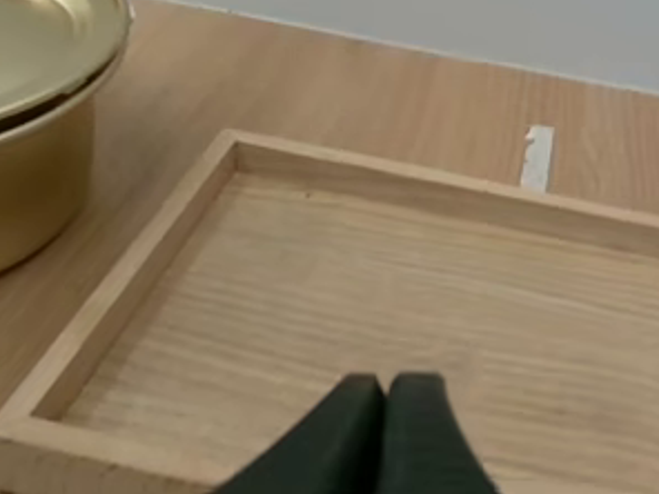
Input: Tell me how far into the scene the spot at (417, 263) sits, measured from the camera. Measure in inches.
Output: 12.8 inches
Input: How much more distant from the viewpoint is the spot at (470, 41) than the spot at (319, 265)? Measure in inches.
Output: 5.7 inches
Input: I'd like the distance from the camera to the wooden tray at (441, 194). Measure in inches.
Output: 13.5 inches
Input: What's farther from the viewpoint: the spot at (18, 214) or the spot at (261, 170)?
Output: the spot at (261, 170)
